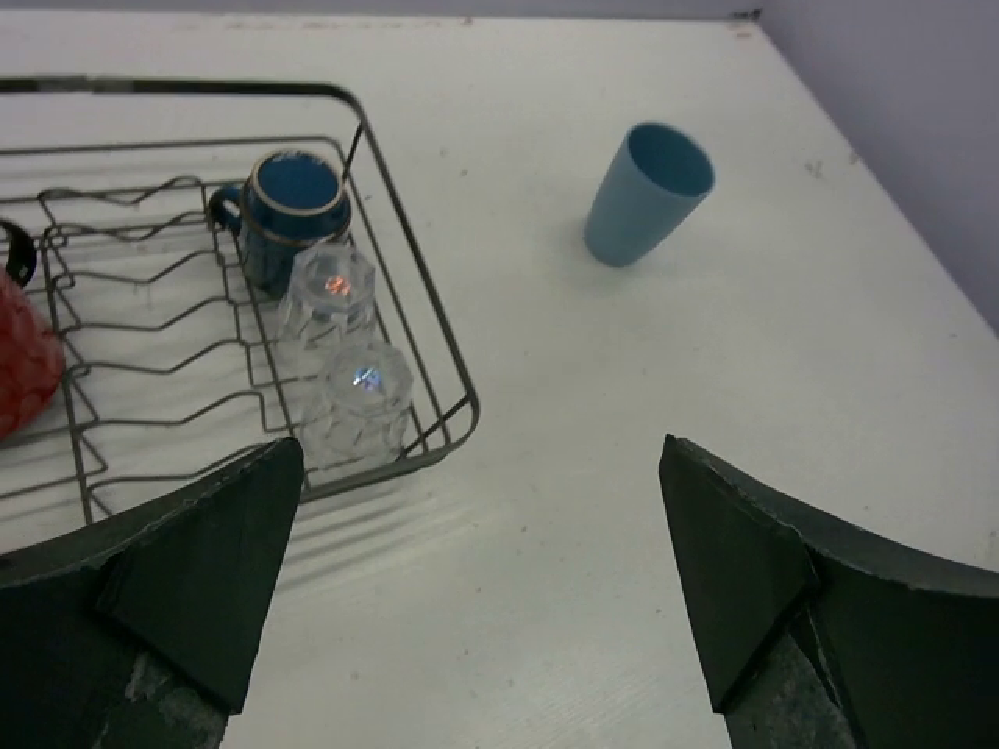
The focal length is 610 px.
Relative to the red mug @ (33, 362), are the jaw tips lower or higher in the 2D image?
Lower.
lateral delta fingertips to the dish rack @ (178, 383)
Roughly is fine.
Left by 8 in.
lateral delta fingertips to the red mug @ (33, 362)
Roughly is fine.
Left by 9 in.
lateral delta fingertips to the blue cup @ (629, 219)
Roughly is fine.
Right by 4 in.
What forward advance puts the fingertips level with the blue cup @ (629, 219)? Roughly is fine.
13 in.
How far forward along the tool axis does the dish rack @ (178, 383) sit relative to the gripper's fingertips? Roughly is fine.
7 in.
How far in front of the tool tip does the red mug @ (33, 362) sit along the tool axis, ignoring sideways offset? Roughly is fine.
5 in.
